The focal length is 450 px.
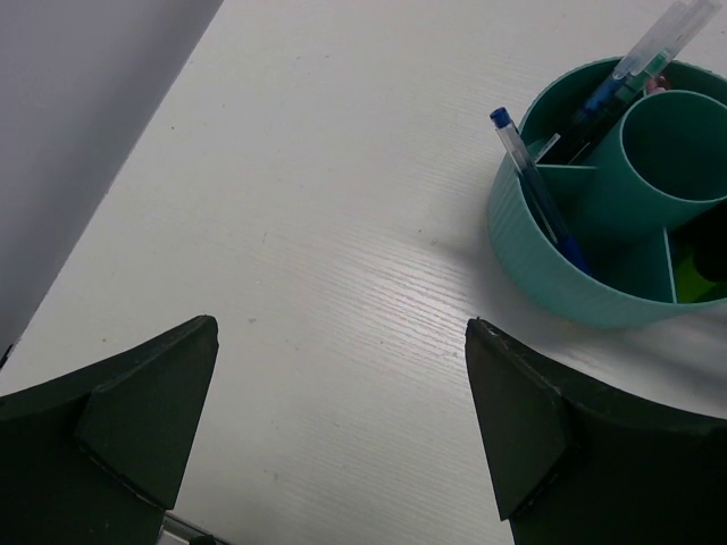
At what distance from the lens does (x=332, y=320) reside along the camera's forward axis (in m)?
0.315

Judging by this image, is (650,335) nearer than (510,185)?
No

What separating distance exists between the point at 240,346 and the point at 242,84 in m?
0.224

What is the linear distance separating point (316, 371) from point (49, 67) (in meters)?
0.286

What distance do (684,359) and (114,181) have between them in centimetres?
44.0

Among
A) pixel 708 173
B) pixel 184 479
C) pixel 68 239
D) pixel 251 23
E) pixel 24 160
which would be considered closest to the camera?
pixel 708 173

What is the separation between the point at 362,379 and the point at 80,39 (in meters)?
0.325

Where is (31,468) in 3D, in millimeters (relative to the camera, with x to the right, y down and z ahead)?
(-49, 29, 67)

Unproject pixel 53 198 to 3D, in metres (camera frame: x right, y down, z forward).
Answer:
(-0.240, -0.063, 0.352)

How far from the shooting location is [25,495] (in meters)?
0.066

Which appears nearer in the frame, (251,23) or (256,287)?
(256,287)

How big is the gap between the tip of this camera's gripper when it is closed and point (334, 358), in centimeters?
16.3

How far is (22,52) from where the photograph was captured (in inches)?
11.54

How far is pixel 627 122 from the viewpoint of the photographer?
0.750 feet

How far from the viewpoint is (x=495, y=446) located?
117mm

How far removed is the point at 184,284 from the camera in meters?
0.329

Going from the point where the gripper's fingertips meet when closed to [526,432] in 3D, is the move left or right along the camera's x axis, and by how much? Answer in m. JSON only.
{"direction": "right", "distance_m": 0.042}

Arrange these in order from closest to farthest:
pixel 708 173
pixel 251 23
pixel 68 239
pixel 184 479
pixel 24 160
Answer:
pixel 708 173 → pixel 184 479 → pixel 24 160 → pixel 68 239 → pixel 251 23

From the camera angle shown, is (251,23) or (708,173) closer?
(708,173)

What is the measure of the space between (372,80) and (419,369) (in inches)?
9.49

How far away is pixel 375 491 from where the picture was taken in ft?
0.926

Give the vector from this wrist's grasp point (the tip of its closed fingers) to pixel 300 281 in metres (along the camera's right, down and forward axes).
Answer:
(-0.034, -0.014, 0.176)

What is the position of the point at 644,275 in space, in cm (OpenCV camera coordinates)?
(15.7, -0.1, 24.0)

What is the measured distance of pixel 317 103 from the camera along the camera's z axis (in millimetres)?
369

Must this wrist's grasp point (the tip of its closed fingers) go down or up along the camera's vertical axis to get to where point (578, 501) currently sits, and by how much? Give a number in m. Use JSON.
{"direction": "down", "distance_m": 0.021}

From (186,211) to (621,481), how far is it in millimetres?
340

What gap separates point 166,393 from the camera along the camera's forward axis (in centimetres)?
11.2
